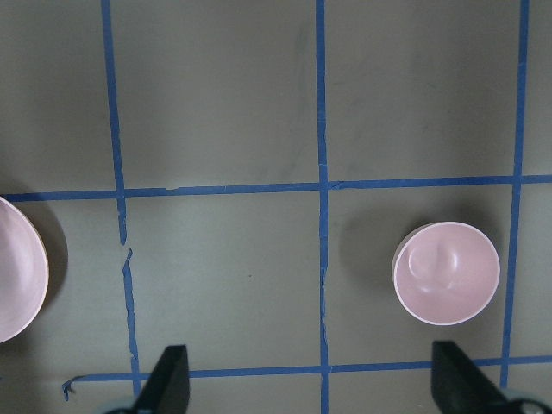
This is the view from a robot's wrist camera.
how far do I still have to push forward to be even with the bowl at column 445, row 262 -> Moving straight along its axis, the tool tip reaches the level of the bowl at column 445, row 262 after 332 millimetres.
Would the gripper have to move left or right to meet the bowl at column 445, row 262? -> The bowl at column 445, row 262 lies to the gripper's right.
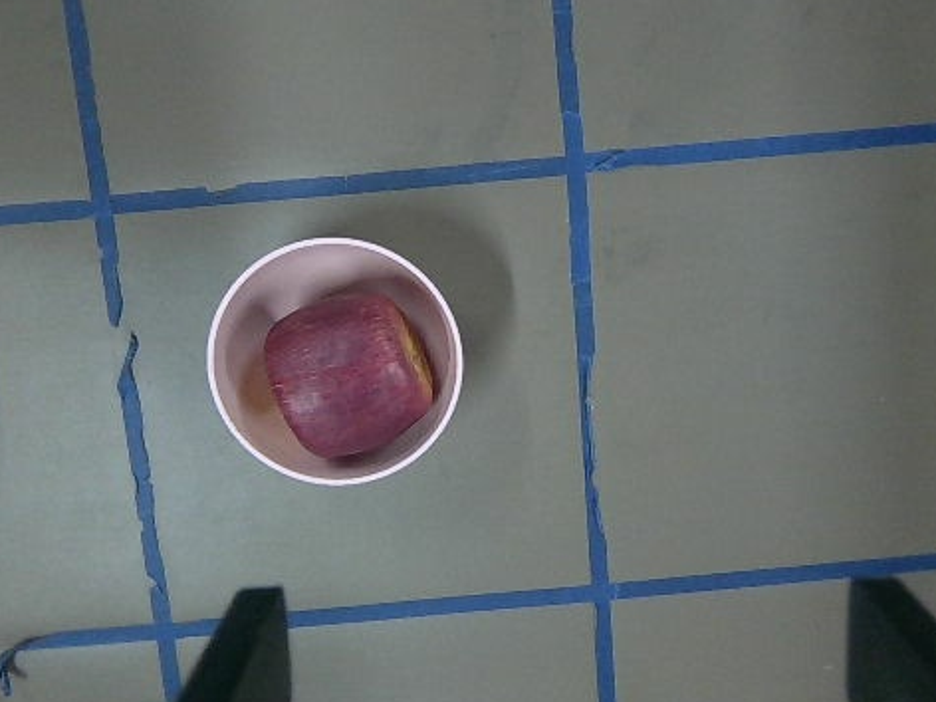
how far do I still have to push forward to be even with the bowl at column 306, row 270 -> Moving straight along its axis, the tool tip reaches the level of the bowl at column 306, row 270 after 309 millimetres.
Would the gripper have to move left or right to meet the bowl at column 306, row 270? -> The bowl at column 306, row 270 lies to the gripper's left.
